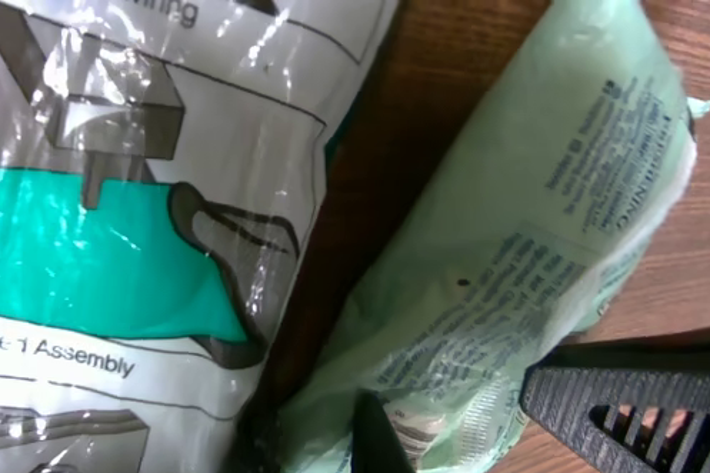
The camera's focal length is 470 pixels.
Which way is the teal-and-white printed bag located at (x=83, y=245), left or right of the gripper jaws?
left
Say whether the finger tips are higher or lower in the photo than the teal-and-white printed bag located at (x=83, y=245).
lower
